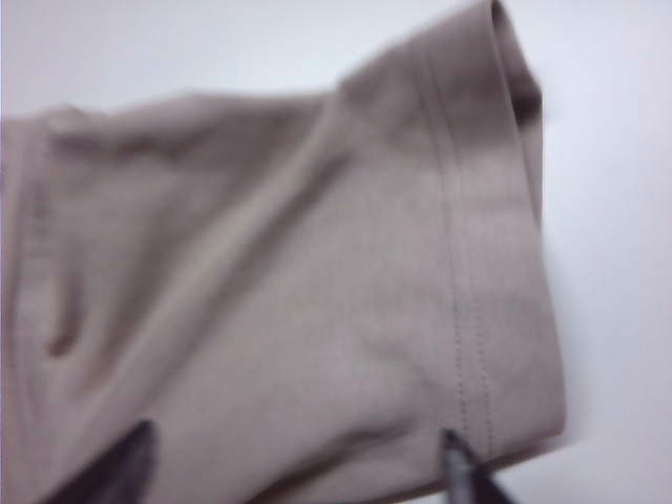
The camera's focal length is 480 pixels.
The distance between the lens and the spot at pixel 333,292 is 6 in.
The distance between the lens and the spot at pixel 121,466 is 3 in.
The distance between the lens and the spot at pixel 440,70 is 6 in.
